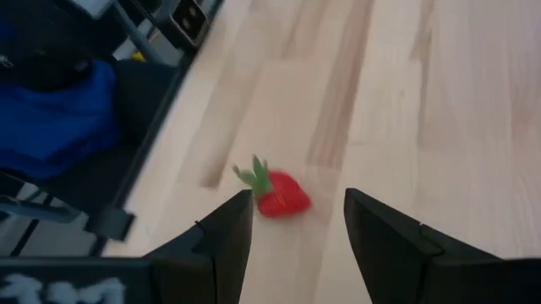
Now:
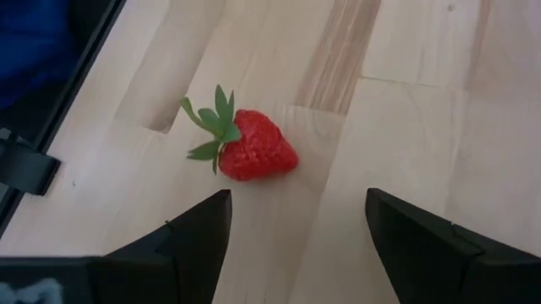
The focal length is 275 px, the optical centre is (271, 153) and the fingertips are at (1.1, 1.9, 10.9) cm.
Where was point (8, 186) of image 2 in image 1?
[96, 235]
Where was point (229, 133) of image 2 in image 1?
[265, 186]
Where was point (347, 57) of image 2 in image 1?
[338, 129]
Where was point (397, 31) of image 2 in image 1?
[370, 110]
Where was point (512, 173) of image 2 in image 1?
[455, 202]
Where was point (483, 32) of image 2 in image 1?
[424, 108]
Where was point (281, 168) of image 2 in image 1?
[300, 209]
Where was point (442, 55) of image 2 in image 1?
[400, 124]
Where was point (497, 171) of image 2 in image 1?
[445, 201]
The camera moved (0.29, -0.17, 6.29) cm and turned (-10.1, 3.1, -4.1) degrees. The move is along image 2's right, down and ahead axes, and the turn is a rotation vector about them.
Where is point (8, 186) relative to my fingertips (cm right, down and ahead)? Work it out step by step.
In image 1: (96, 235)
Lens distortion: small
Corrected for the turn = (96, 235) rotated by (10.1, -3.1, 4.1) degrees = (77, 173)
Parallax in x = 77 - 8 = 69 px
Pixels from centre = 77 - 271 = -194 px
Depth = (focal length · move right - pixels from centre · move ahead) / parallax = (275 · 0.29 - (-194) · 6.29) / 69 = (79.75 - (-1220.26)) / 69 = 1300.01 / 69 = 18.8 cm
Right of the camera ≈ -18.2 cm
Down from the camera ≈ 2.2 cm
Offset = (right, down, depth) - fingertips = (-18.2, 2.2, 18.8) - (1.1, 1.9, 10.9) = (-19.3, 0.3, 7.9) cm
Between the fingers? no
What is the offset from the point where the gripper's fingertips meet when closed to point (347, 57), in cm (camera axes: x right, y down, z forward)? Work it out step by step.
In image 1: (338, 129)
Lens distortion: small
Corrected for the turn = (338, 129) rotated by (10.1, -3.1, 4.1) degrees = (327, 84)
Parallax in y = 84 - 57 = 27 px
Pixels from centre = 84 - 153 = -69 px
Depth = (focal length · move down - pixels from centre · move ahead) / parallax = (275 · (-0.17) - (-69) · 6.29) / 27 = (-46.75 - (-434.01)) / 27 = 387.26 / 27 = 14.3 cm
Right of the camera = (x - centre x) · depth / focal length = (347 - 271) · 14.3 / 275 = 4.0 cm
Down from the camera = (y - centre y) · depth / focal length = (57 - 153) · 14.3 / 275 = -5.0 cm
Offset = (right, down, depth) - fingertips = (4.0, -5.0, 14.3) - (1.1, 1.9, 10.9) = (2.9, -6.9, 3.4) cm
Between the fingers? no
